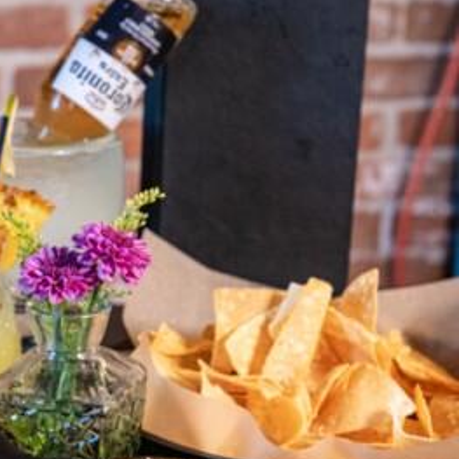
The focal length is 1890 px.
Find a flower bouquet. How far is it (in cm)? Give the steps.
Location: (72, 349)
Endpoints: (58, 458), (135, 196)
Size in pixels = √((135 - 58)² + (458 - 196)²) = 273 px
True size ≈ 15.4 cm
Depth = focal length × true size / size in pixels = 1890 × 15.4 / 273 = 106.6 cm
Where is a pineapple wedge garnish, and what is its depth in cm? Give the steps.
Location: (14, 206)
Endpoints: (0, 184), (13, 266)
Size in pixels = √((13 - 0)² + (266 - 184)²) = 83 px
True size ≈ 4.9 cm
Depth = focal length × true size / size in pixels = 1890 × 4.9 / 83 = 111.6 cm
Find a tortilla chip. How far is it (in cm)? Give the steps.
Location: (297, 334)
Endpoints: (280, 383), (320, 280)
Size in pixels = √((320 - 280)² + (383 - 280)²) = 110 px
True size ≈ 7.0 cm
Depth = focal length × true size / size in pixels = 1890 × 7.0 / 110 = 120.3 cm
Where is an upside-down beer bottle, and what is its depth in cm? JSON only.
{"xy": [112, 56], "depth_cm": 129.3}
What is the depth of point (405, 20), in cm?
200.0
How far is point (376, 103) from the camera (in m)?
2.02
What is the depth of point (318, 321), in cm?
119.2
